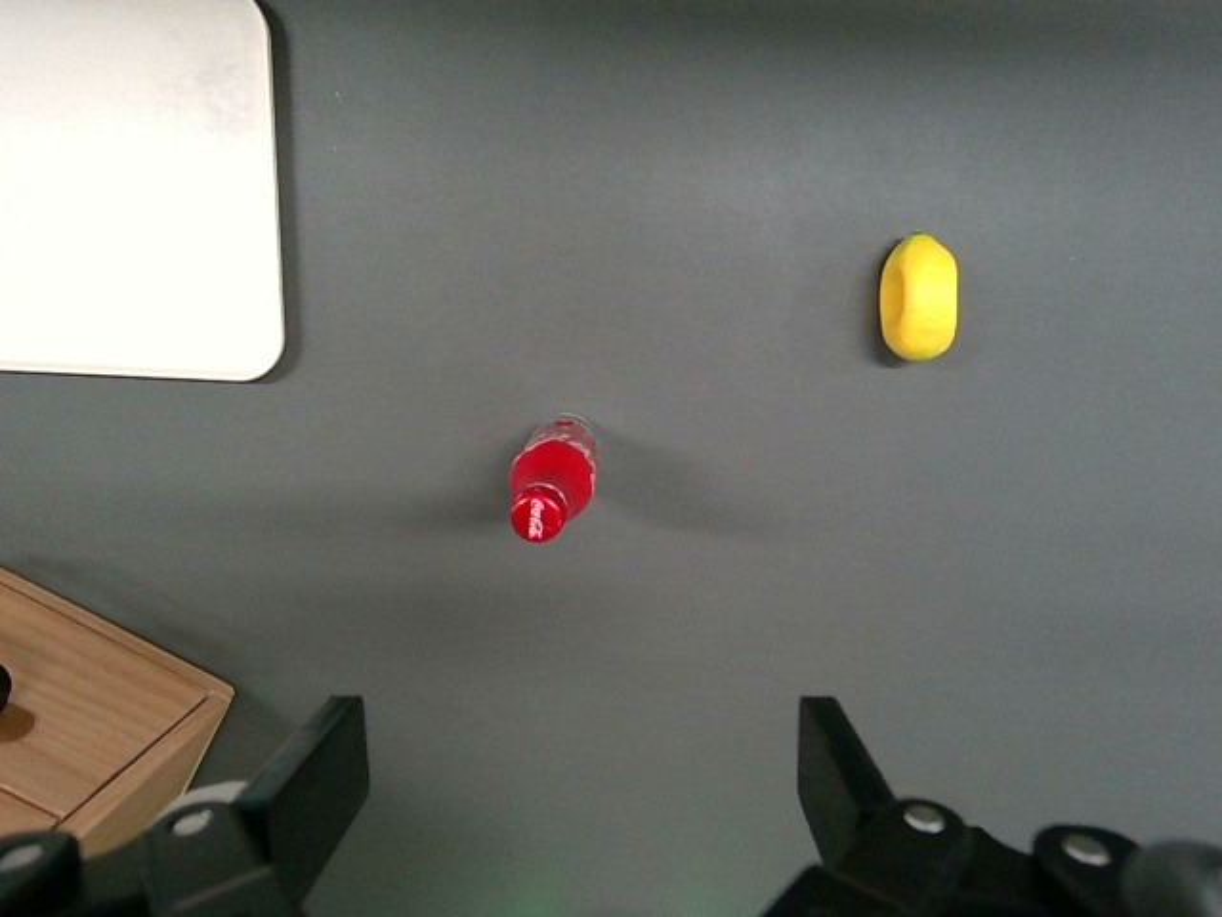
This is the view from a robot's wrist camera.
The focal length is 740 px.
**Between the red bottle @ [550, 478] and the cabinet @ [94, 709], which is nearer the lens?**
The red bottle is nearer.

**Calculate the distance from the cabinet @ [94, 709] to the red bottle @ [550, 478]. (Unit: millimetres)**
Best guess: 382 millimetres.

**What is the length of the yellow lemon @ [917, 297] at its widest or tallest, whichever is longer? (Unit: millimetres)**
My estimate is 87 millimetres.

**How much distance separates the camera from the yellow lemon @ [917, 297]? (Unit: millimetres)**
Its depth is about 488 millimetres.

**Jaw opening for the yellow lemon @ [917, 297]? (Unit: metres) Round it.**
Around 0.05 metres, I'd say.

